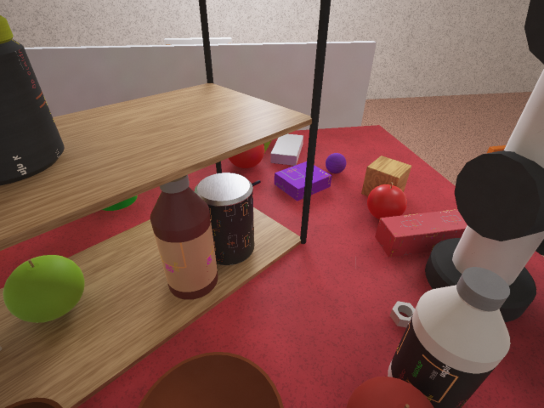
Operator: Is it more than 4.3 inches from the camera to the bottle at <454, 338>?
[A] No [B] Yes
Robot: [B] Yes
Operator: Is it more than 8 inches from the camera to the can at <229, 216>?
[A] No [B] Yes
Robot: [B] Yes
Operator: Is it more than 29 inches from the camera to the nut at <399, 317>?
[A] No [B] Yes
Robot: [A] No
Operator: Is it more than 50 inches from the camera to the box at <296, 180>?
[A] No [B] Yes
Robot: [A] No
